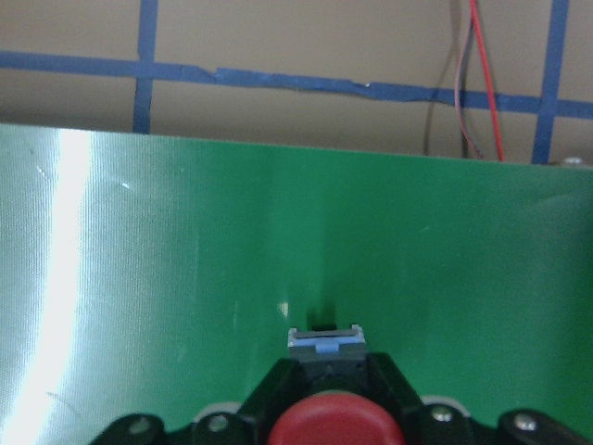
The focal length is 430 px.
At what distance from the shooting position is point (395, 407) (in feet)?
0.411

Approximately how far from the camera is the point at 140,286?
0.195 metres

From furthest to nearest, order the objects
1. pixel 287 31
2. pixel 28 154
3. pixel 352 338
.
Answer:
1. pixel 287 31
2. pixel 28 154
3. pixel 352 338

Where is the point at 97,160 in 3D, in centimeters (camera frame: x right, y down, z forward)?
(-8.8, -2.7, 19.0)

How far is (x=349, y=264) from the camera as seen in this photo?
0.194 meters

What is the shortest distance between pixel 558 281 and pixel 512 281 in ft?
0.068

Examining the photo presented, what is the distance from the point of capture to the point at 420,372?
0.197m

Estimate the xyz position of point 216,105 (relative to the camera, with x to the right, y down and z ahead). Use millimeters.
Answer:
(-48, -69, 253)

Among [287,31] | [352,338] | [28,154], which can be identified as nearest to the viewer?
[352,338]

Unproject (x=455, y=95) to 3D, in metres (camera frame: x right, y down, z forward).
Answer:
(0.090, -0.073, 0.246)

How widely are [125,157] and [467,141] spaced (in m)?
0.188

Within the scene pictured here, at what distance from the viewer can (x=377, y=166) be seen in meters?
0.188

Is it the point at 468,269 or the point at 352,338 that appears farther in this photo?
the point at 468,269

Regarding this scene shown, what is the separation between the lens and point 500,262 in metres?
0.194

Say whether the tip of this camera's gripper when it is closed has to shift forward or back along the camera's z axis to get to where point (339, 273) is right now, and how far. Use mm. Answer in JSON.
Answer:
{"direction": "forward", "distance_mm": 35}

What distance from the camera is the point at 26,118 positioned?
0.254m

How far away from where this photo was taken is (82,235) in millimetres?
194

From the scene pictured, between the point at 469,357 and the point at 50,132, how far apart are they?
0.697ft

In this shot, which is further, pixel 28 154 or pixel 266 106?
pixel 266 106

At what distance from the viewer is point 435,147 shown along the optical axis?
25.5 centimetres

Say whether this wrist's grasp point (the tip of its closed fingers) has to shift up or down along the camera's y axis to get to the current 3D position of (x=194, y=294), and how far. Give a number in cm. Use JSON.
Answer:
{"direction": "up", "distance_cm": 2.5}

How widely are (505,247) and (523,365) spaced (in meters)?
0.056

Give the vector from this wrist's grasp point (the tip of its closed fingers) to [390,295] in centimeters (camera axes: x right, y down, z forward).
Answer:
(3.0, -2.5, 3.5)

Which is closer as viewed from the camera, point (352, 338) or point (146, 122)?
point (352, 338)

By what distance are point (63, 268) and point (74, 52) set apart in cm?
13.5

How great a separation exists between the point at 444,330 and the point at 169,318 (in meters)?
0.125

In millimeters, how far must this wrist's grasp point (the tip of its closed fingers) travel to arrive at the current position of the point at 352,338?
17
